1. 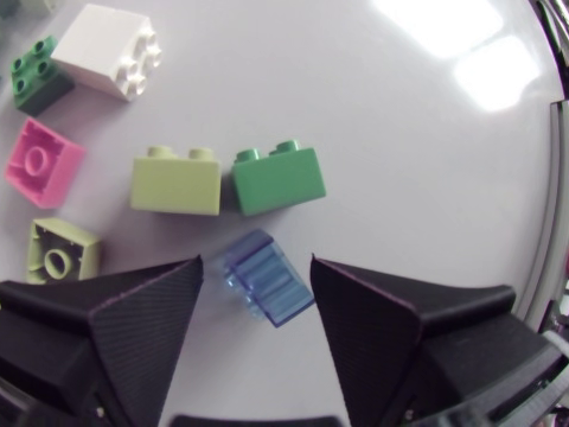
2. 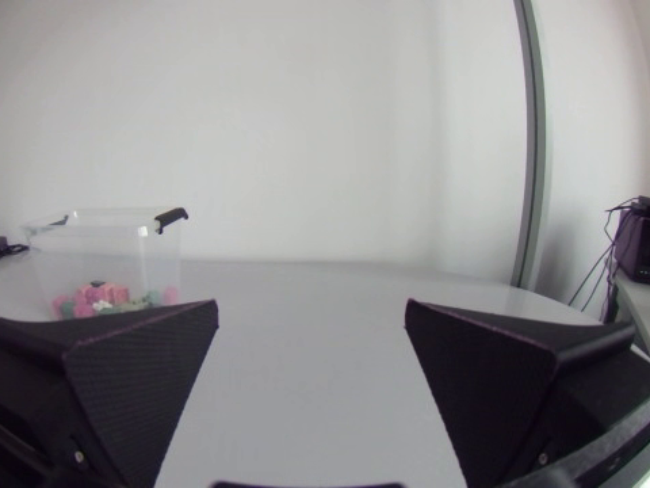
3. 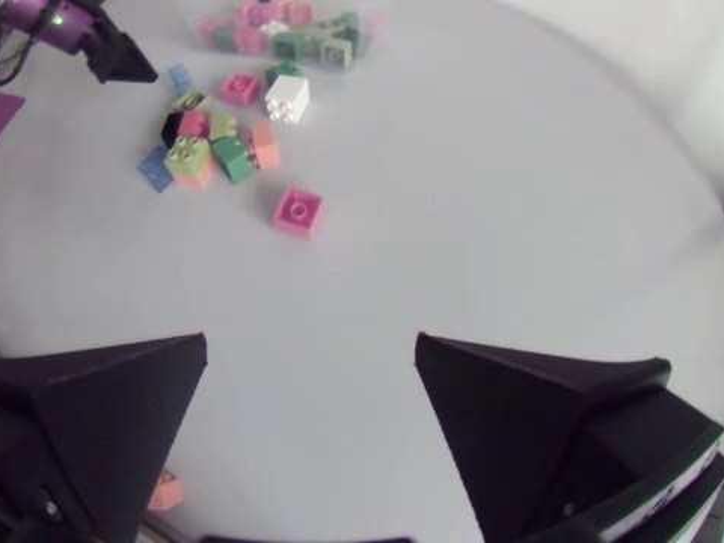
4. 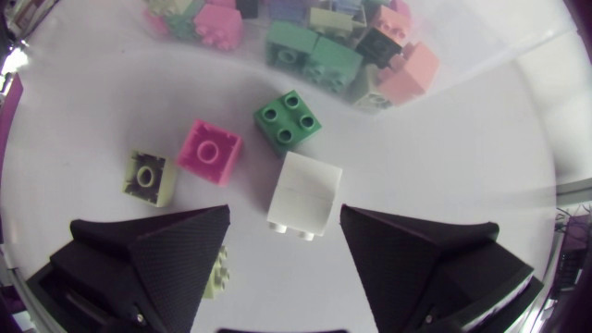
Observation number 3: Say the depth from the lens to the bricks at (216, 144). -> 27.2 cm.
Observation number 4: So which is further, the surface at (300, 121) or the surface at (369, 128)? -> The surface at (369, 128).
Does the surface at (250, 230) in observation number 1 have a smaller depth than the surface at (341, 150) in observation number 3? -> Yes.
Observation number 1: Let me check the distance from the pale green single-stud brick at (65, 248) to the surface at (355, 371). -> 11.9 cm.
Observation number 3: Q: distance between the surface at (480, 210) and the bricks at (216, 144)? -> 24.7 cm.
